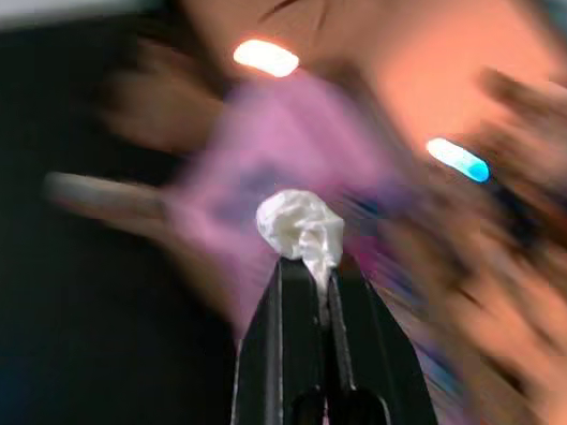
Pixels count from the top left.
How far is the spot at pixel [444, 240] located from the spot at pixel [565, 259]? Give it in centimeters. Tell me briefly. 21.8 cm or so.
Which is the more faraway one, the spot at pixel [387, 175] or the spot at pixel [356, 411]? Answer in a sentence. The more distant is the spot at pixel [387, 175].
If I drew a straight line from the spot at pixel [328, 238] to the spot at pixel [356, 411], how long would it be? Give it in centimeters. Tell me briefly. Estimated: 3.7 cm.
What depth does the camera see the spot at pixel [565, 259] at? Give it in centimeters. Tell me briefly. About 83.1 cm from the camera.
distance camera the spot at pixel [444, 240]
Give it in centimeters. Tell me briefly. Looks like 88.1 cm.
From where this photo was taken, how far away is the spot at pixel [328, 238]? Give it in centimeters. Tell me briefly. 9.8 cm, roughly.
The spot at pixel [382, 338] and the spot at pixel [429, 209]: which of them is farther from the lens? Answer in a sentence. The more distant is the spot at pixel [429, 209].
